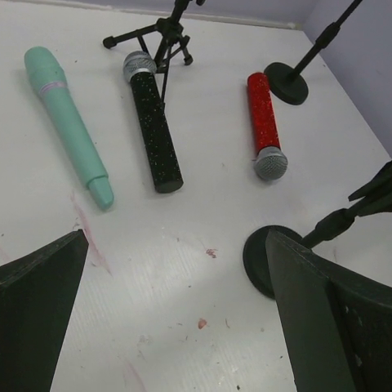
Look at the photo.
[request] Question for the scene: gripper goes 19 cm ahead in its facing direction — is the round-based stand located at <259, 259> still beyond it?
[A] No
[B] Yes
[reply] A
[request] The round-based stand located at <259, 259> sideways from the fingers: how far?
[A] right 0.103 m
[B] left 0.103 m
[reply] A
